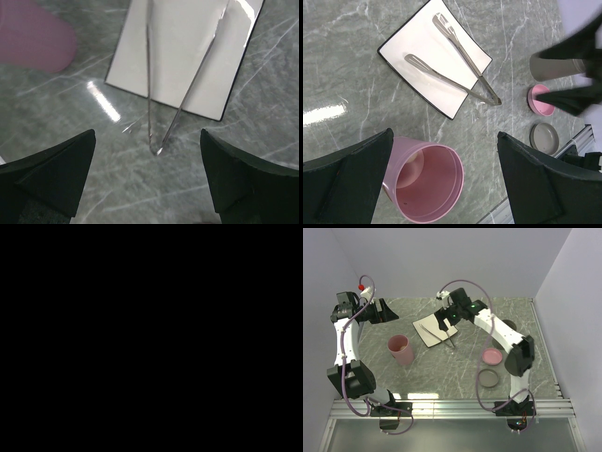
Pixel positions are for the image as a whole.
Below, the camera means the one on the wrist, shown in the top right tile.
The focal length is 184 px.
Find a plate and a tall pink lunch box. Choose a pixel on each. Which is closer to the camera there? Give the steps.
Plate: pixel (419, 45), depth: about 40.3 cm
Tall pink lunch box: pixel (424, 182), depth: about 35.8 cm
Compare the depths: 35.8 < 40.3
Closer: tall pink lunch box
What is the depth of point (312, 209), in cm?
6.6
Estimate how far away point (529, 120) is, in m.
0.613
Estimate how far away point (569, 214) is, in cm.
6.2
